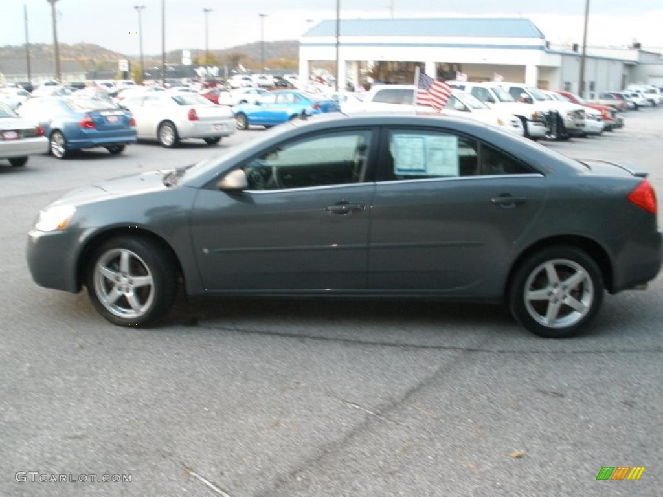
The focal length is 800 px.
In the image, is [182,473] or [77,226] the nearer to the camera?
[182,473]

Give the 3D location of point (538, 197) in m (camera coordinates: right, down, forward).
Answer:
(1.45, -0.36, 5.58)

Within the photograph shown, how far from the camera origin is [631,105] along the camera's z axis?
63.8m

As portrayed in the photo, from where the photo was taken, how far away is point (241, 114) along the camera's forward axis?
30609mm

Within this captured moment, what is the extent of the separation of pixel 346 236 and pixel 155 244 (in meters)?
1.39

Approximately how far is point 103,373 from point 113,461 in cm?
122

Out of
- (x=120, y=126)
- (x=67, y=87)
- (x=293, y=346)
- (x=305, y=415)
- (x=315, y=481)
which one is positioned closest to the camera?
(x=315, y=481)

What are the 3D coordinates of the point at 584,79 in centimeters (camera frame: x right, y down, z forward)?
(2370, -1577, 7444)

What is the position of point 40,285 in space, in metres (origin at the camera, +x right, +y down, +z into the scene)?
(-2.17, 0.28, 5.93)

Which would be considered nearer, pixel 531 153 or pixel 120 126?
pixel 531 153

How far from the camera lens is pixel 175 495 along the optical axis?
140 inches

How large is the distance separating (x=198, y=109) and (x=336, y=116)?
1593 cm

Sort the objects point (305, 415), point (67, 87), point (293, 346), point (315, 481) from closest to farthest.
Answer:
point (315, 481)
point (305, 415)
point (293, 346)
point (67, 87)

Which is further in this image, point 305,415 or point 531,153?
point 531,153

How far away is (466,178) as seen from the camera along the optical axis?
5648mm

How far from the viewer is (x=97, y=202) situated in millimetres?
5816

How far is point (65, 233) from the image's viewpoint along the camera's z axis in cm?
577

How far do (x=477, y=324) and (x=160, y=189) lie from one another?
8.49ft

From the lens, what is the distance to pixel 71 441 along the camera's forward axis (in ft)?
13.3

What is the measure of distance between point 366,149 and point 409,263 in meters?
0.87

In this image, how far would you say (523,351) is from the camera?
5.49 metres

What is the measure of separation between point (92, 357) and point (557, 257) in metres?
3.26

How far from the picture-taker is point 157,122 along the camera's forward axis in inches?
850
